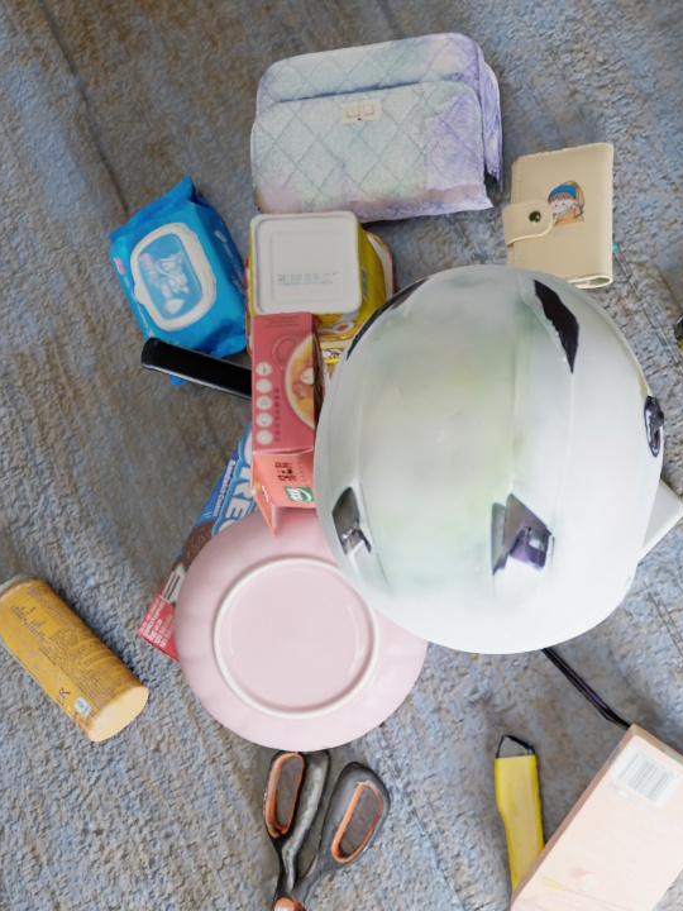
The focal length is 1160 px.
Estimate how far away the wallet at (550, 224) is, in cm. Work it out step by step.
Opposite edges: (582, 145), (582, 288)
True size ~ 10.8 cm
Apparent size = 288 - 145 = 143 px
Distance = focal length * true size / apparent size = 1160 * 10.8 / 143 = 87.6 cm
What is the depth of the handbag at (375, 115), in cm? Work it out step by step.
Opposite edges: (251, 128), (501, 127)
True size ~ 19.4 cm
Apparent size = sqrt((501 - 251)**2 + (128 - 127)**2) = 250 px
Distance = focal length * true size / apparent size = 1160 * 19.4 / 250 = 90.0 cm
